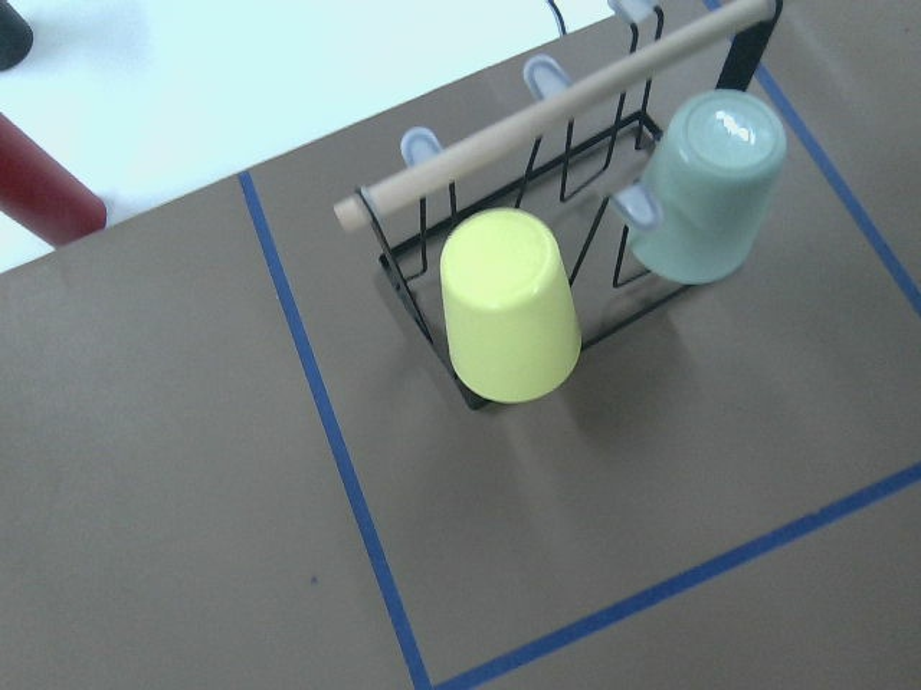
the green cup seen at [510, 309] longest visible dimension = 97mm.
the green cup seen at [510, 309] grasp width = 62mm.
